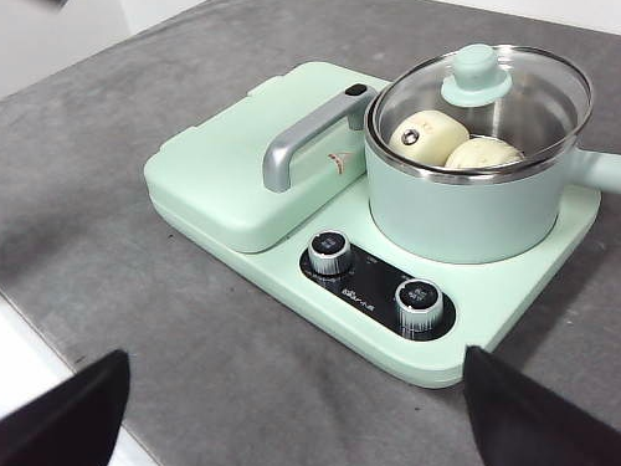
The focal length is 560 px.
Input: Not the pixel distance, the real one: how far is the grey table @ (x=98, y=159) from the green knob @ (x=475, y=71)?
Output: 50 cm.
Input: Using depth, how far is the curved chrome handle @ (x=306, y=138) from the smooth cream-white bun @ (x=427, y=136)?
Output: 10 cm.
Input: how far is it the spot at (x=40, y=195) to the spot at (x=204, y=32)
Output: 44 cm.
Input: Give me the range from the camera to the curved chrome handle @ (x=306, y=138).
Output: 47 cm.
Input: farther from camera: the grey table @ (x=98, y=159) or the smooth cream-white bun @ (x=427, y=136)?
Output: The grey table.
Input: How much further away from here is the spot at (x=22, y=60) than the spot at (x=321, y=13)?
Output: 52 cm.
